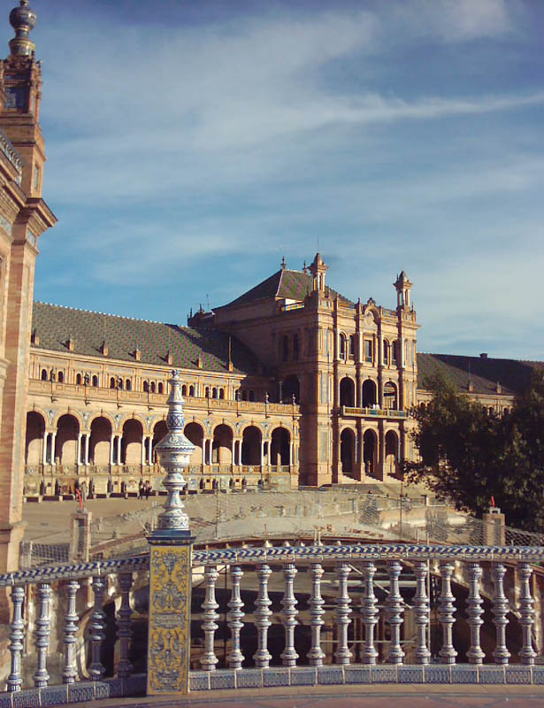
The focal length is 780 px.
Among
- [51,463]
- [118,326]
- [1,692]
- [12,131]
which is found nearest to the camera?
[1,692]

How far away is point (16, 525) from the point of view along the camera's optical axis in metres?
15.3

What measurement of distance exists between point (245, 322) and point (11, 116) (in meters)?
56.0

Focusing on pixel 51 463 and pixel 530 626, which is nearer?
pixel 530 626

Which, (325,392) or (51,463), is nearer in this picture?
(51,463)

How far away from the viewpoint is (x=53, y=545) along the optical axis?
62.5 feet

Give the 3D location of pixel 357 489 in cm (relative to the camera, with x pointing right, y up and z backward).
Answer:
(643, -1018, -5847)

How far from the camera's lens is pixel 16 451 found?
1548cm

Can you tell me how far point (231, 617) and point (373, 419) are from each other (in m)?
61.8

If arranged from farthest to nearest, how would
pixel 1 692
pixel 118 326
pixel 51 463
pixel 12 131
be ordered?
pixel 118 326, pixel 51 463, pixel 12 131, pixel 1 692

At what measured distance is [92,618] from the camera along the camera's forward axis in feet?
23.3

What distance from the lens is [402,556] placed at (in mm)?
7809

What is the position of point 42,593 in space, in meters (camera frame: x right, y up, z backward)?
(-2.04, -2.13, -6.94)

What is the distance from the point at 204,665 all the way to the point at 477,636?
2.63 meters

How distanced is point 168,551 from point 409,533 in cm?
2278

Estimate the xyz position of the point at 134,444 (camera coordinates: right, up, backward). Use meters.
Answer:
(-9.54, -6.27, -53.94)

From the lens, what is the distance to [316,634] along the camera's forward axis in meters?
7.53

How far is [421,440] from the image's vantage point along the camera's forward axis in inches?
1718

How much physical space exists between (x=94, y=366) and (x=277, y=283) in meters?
22.9

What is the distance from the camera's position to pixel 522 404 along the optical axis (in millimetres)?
38281

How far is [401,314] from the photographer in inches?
2862

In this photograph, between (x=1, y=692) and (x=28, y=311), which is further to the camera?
(x=28, y=311)

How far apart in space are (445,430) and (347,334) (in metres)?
28.6
